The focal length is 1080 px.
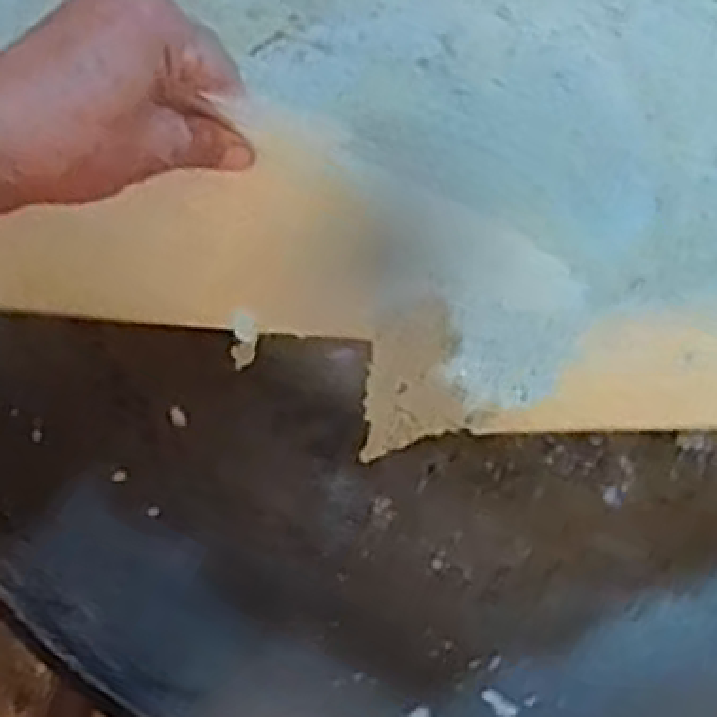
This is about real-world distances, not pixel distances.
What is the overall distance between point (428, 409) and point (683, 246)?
15.4 centimetres

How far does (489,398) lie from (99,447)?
0.191 m

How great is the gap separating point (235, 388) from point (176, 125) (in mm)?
164

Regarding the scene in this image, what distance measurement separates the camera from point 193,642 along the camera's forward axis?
1.606ft

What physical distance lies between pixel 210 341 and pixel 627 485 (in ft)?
0.701

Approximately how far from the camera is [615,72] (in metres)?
0.596

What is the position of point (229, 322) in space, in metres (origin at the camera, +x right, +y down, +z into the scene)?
(-0.064, -0.017, 0.538)

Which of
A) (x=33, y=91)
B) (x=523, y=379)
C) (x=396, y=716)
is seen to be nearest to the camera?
(x=33, y=91)

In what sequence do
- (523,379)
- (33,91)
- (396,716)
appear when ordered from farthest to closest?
(523,379) → (396,716) → (33,91)

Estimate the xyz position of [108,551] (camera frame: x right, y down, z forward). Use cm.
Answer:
(-11.8, 9.2, 50.3)

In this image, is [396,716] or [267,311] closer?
[396,716]

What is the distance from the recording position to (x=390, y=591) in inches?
19.47

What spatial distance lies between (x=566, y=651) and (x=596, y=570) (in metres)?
0.040

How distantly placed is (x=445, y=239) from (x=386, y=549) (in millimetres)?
164

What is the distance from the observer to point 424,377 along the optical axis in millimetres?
531

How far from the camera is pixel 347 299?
1.791 ft

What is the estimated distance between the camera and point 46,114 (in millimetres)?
367

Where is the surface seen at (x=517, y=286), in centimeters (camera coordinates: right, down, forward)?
(7.9, -3.5, 54.7)

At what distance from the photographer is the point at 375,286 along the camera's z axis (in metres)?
0.549

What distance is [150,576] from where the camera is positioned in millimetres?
500

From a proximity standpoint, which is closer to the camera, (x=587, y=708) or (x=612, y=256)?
(x=587, y=708)

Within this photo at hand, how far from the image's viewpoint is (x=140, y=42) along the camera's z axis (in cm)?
37.4

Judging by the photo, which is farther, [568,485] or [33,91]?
[568,485]
